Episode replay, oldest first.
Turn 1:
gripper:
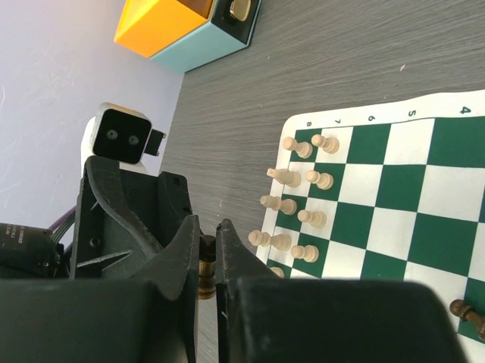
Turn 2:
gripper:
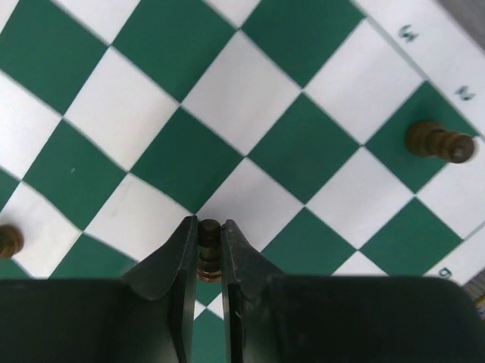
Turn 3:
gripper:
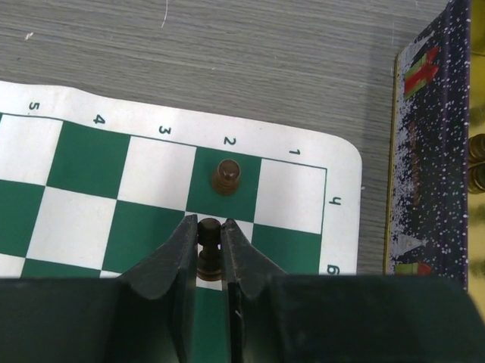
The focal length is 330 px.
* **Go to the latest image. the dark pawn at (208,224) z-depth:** 144 mm
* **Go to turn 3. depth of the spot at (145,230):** 167 mm
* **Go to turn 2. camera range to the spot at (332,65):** 141 mm
